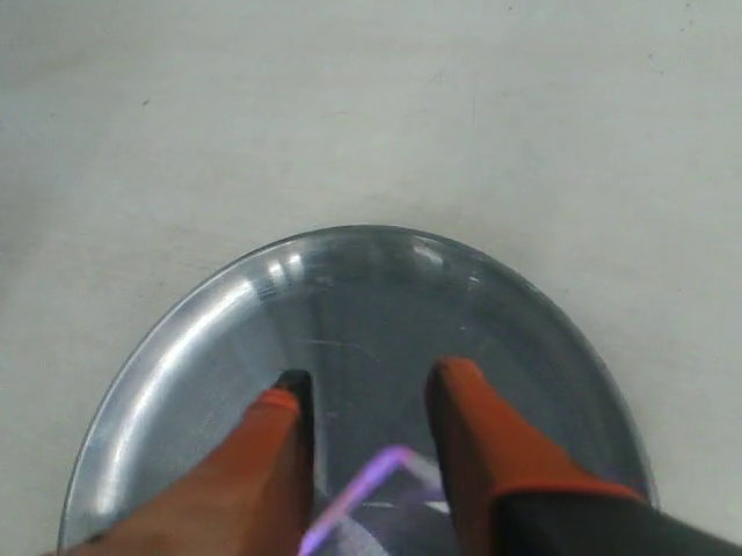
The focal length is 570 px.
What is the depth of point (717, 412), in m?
0.240
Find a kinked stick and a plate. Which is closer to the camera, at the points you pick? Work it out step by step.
Kinked stick: at (372, 480), depth ≈ 26.0 cm
Plate: at (173, 336), depth ≈ 29.8 cm
Comparison: 26.0 < 29.8
Closer: kinked stick
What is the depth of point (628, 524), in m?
0.066
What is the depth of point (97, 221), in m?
0.376
